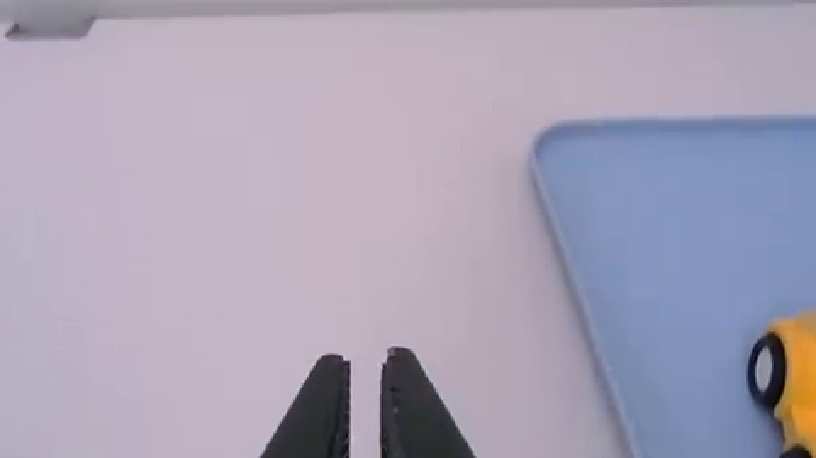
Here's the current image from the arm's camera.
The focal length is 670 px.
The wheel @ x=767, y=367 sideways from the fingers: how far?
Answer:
15.9 centimeters right
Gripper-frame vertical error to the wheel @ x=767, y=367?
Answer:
12.0 centimeters down
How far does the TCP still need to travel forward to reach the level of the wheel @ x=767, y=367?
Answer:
~12.6 centimeters
